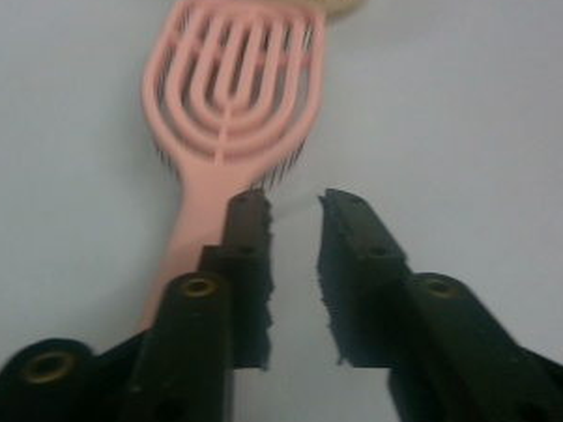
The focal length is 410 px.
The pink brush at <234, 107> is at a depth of 16.3 centimetres.
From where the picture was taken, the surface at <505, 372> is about 5.5 centimetres away.
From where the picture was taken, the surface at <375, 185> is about 18.8 centimetres away.
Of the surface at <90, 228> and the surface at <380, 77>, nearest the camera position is the surface at <90, 228>.
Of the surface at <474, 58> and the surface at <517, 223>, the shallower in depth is the surface at <517, 223>.
